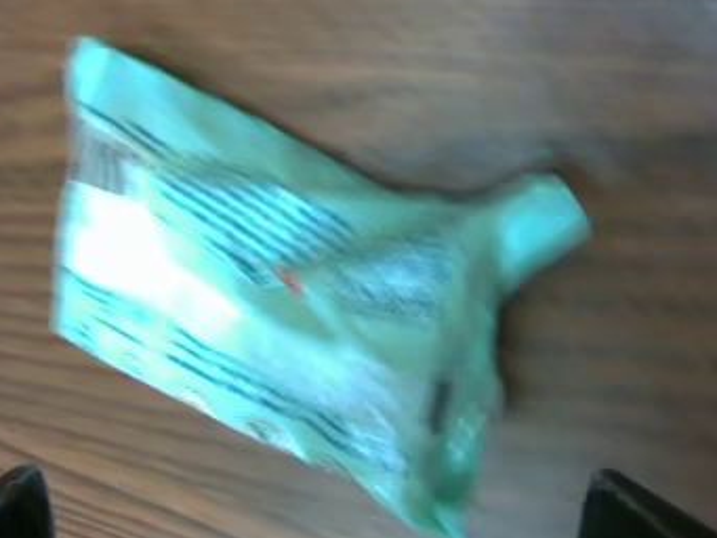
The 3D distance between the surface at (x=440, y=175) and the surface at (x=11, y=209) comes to 5 inches.
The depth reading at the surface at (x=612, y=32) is 5 inches.
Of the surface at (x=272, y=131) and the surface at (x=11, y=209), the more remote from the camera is the surface at (x=11, y=209).
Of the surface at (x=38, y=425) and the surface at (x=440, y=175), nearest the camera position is the surface at (x=440, y=175).
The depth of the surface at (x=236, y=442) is 7 inches.
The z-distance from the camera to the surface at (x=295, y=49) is 6 inches.
